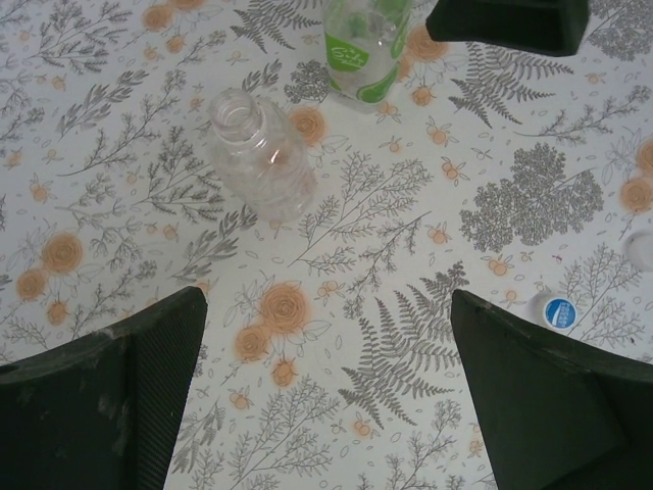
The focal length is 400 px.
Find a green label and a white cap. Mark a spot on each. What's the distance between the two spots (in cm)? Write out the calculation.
Green label: at (345, 56), depth ≈ 30.4 cm
White cap: at (634, 249), depth ≈ 34.8 cm
Offset across the image ≈ 29.6 cm
Depth offset = 34.8 - 30.4 = 4.4 cm
Total distance = √(offset across the image² + depth offset²) = √(29.6² + 4.4²) = 29.9 cm
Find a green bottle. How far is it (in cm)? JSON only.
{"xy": [363, 30], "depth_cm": 27.7}
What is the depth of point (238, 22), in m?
0.405
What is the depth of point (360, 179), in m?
0.373
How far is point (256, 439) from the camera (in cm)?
34.5
